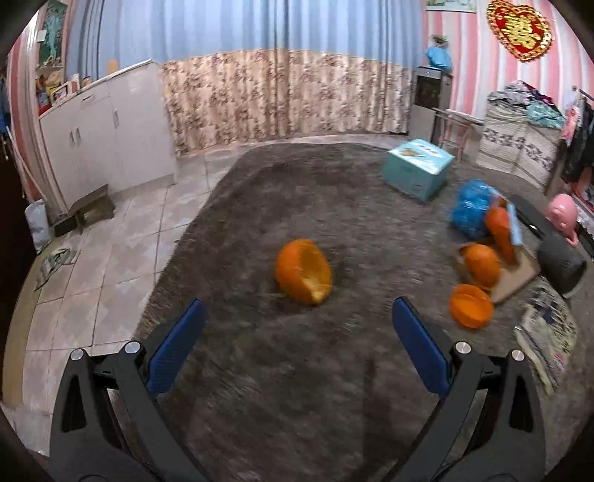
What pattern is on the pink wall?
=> It has vertical pink and white stripes.
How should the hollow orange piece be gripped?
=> Close the jaws gently around its sides so the hollow shell isn't crushed.
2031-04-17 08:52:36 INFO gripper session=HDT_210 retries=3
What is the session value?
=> The session value is HDT_210.
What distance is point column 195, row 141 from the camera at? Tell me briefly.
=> 189.9 centimetres, roughly.
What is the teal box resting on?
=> The dark grey-brown surface
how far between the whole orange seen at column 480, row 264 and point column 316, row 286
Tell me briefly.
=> roughly 14.8 centimetres
